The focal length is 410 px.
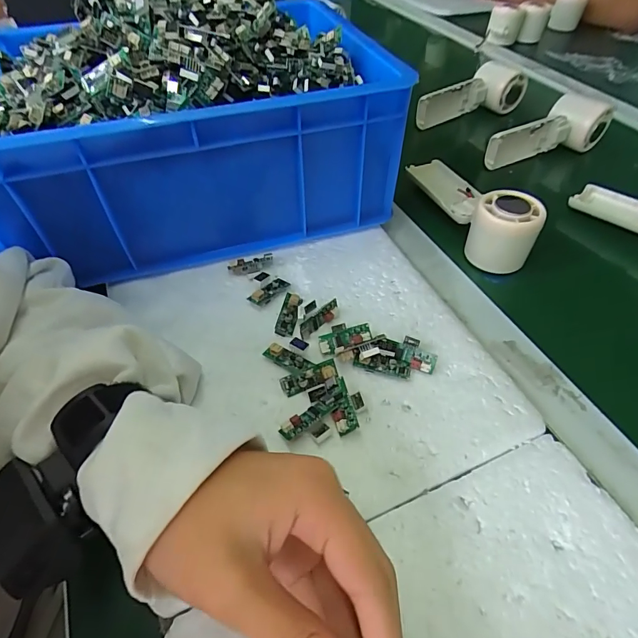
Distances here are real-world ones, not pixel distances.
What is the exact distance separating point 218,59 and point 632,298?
1.466 ft

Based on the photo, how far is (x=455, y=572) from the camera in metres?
0.210

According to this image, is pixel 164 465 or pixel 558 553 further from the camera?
pixel 558 553

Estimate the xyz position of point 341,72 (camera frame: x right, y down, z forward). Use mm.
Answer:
(18, -202, 333)

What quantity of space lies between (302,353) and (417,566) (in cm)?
14.7

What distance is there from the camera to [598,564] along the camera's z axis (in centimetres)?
21.2

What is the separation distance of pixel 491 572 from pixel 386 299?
19.4cm

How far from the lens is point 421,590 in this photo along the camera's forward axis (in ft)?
0.673

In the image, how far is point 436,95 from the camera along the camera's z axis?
20.77 inches

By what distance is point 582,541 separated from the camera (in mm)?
218

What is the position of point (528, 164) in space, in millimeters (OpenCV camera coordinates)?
(258, -191, 501)

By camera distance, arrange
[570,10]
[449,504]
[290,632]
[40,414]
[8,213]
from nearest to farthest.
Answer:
[290,632] → [40,414] → [449,504] → [8,213] → [570,10]

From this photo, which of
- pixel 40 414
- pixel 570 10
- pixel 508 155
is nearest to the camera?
pixel 40 414

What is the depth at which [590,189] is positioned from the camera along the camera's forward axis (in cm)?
42.7

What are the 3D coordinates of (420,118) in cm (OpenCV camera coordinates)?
(13.2, -26.0, 52.6)

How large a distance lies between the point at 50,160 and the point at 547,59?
32.94 inches

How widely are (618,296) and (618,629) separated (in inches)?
13.15

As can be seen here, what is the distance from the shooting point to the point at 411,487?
0.783 ft

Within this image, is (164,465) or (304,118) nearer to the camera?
(164,465)

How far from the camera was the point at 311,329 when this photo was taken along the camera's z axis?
30.3cm

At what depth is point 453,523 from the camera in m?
0.226

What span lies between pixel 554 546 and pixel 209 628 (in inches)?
7.22

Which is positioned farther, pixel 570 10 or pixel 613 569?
pixel 570 10
